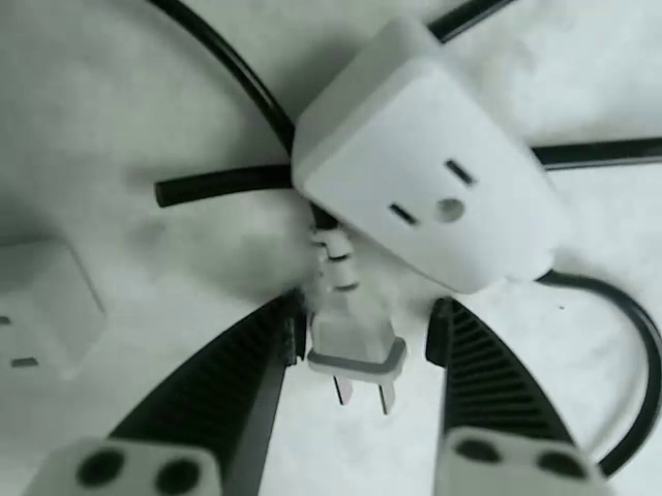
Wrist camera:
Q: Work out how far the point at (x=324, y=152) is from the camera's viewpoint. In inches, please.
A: The camera is 2.9 inches from the point at (x=324, y=152).
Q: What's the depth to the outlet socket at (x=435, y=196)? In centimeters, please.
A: It's 7.9 centimeters away.
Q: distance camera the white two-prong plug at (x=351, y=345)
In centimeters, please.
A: Its depth is about 11.5 centimeters.
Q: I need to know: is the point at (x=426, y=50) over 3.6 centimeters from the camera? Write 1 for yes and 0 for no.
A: 1
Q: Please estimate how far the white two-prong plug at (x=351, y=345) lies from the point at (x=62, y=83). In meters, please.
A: Roughly 0.085 meters in a straight line.
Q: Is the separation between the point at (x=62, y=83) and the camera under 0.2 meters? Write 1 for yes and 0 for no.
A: 1
